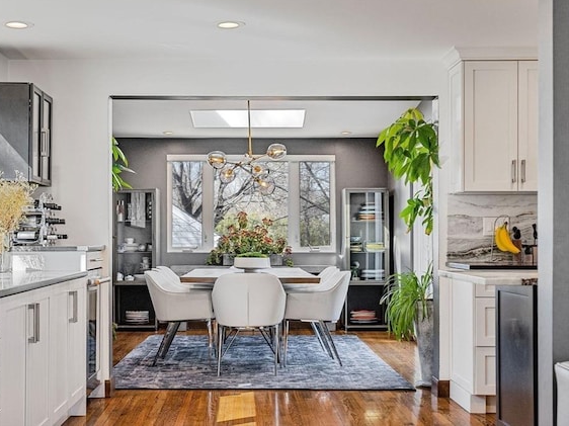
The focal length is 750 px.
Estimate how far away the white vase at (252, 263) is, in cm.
704.3
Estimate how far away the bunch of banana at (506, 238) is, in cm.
530.5
